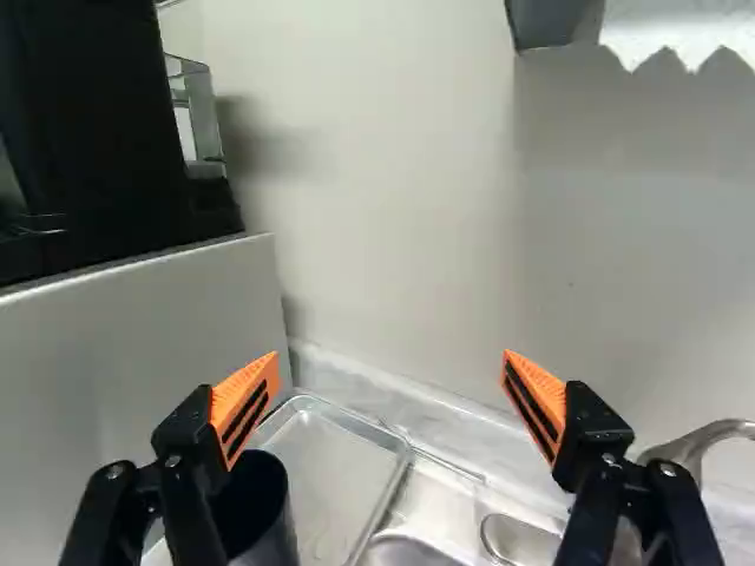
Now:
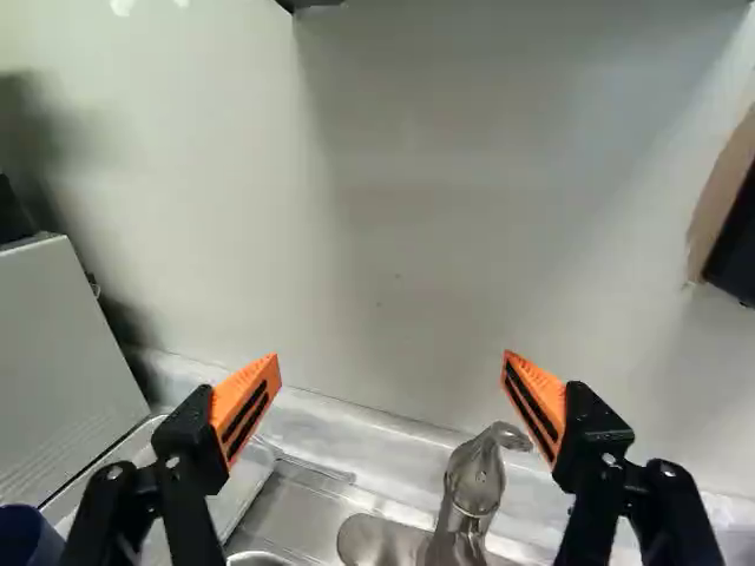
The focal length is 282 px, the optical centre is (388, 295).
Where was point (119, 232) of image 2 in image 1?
[296, 236]
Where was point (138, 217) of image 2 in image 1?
[318, 224]
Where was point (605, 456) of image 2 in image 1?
on the gripper
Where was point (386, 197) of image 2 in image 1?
[575, 214]
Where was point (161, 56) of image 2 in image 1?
[379, 93]
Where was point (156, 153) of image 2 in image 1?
[352, 172]
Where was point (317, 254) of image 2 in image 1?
[488, 262]
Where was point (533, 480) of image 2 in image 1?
hidden
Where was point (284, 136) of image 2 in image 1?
[483, 160]
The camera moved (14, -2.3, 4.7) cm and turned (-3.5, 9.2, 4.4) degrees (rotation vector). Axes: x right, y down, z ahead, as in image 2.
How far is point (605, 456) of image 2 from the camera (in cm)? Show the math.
Same point in image 1: it moves with the camera, so can't triangulate
Depth by eye ≈ 10.3 cm
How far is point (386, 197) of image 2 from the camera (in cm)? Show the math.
Same point in image 1: (575, 214)
Lens distortion: small
Without the rotation = (575, 214) rotated by (3.5, -9.2, -4.4) degrees = (512, 191)
Parallax in x = 512 - 386 = 126 px
Pixels from centre = 512 - 388 = 124 px
Depth = (focal length · move right - pixels from centre · move ahead) / parallax = (282 · 14 - 124 · 4.7) / 126 = (3948 - 582.8) / 126 = 3365.2 / 126 = 26.7 cm
